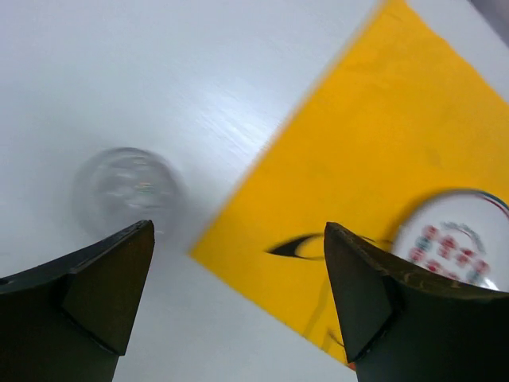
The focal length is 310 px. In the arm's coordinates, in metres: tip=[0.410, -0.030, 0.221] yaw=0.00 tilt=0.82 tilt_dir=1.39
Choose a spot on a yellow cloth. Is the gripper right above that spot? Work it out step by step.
Yellow cloth: at (403, 125)
Going straight down, the gripper lands at: (209, 194)
Gap right in the picture ≈ 0.234 m
Gap up in the picture ≈ 0.083 m
Picture right, in the arm's axes = (cos(yaw), sin(yaw)) = (cos(0.00), sin(0.00)) = (1.000, 0.000)
Picture up, in the arm's axes = (-sin(yaw), cos(yaw)) = (0.000, 1.000)
Move = gap right × picture right + gap up × picture up = 0.234 × (1.000, 0.000) + 0.083 × (0.000, 1.000) = (0.234, 0.083) m
New position = tip + move = (0.410, -0.030) + (0.234, 0.083) = (0.644, 0.053) m
Length of the move = √(0.234² + 0.083²) = 0.248 m
Lined up (within 0.02 m)? 0.248 ≥ 0.02, so no
